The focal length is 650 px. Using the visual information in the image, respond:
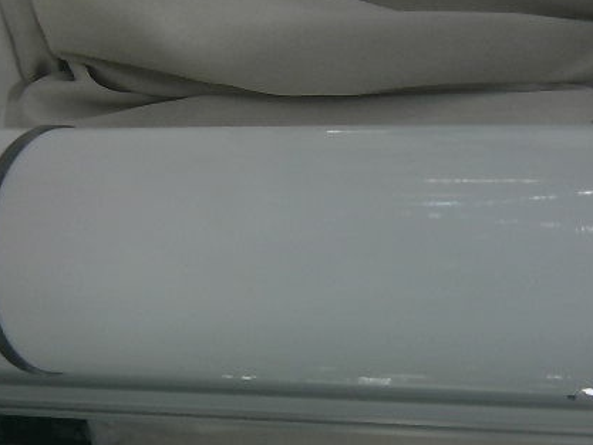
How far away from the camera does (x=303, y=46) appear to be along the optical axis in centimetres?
60.1

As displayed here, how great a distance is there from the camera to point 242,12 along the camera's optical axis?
0.601 m

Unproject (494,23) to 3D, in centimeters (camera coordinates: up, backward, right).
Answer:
(19.0, -62.5, 18.9)

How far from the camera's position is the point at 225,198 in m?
0.268

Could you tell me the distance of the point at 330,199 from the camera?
0.859 ft

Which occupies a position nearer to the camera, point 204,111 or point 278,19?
point 278,19

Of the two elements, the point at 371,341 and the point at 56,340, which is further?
the point at 56,340

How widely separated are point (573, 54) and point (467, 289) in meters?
0.477

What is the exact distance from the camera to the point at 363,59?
1.991ft

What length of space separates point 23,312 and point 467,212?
0.187 m

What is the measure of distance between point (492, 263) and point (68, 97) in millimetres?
508

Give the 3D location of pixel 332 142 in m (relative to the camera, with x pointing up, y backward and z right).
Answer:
(0.035, -0.286, 0.016)

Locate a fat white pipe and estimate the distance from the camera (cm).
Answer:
[316,259], 25.7 cm

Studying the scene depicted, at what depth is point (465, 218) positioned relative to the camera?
250 millimetres

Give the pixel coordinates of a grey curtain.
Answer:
(316, 24)

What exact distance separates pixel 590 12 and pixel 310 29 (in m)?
0.290

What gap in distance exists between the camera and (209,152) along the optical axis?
28.6 centimetres

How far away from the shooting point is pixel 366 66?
609 mm

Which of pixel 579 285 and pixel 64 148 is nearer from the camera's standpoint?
pixel 579 285
